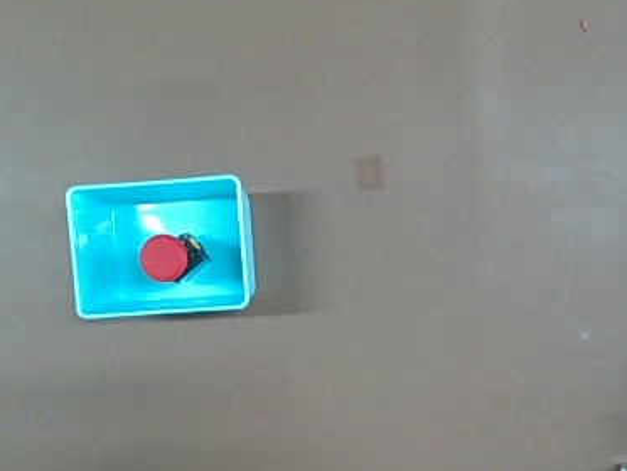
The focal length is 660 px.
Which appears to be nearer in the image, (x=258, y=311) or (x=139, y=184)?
(x=139, y=184)

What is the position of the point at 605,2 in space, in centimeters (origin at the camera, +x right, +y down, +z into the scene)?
(25.9, -20.5, 58.6)

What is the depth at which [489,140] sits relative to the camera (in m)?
0.590

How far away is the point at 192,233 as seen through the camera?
61.1cm

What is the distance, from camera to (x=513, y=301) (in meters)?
0.581

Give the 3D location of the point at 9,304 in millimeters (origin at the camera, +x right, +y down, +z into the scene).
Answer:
(-284, 66, 623)

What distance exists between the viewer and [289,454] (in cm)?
59.3

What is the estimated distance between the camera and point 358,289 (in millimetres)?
595

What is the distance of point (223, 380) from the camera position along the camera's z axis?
60.2cm

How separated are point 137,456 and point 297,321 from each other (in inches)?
7.83

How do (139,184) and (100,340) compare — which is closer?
(139,184)

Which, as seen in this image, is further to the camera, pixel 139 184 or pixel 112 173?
pixel 112 173

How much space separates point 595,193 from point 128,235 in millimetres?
426

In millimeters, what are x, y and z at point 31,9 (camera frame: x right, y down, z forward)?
(-255, -203, 633)

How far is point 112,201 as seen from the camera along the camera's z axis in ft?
1.946

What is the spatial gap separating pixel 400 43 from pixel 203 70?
179 mm

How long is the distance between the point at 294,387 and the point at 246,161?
211 millimetres

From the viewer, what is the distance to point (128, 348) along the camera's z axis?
24.06 inches

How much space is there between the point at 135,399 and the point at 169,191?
7.80 inches

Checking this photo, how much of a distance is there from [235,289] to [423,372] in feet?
0.620

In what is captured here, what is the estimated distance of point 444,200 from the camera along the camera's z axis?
0.591 metres
